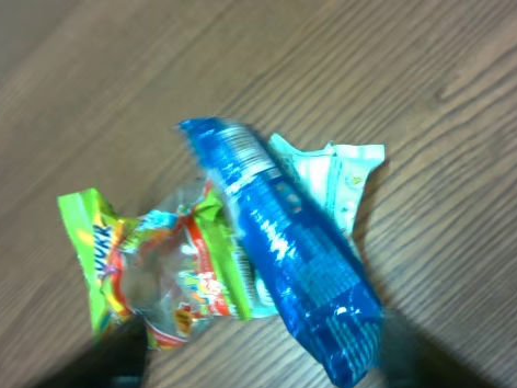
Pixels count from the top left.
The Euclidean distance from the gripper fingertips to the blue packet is 10.1 cm.
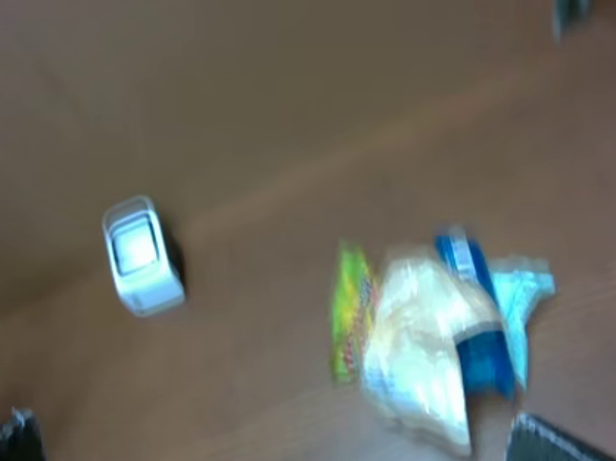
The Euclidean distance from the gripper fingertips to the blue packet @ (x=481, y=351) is 39.6 cm.
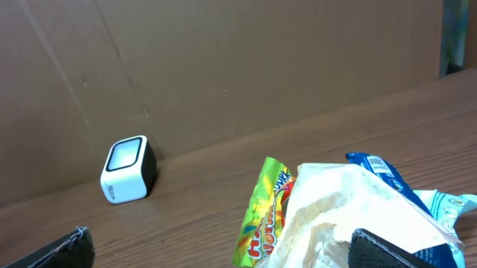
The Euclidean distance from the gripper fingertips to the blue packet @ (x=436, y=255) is 18.2 cm.
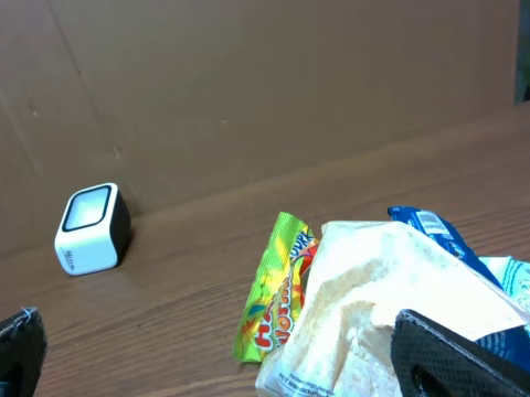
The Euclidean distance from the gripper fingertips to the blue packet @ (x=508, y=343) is 18.5 cm.
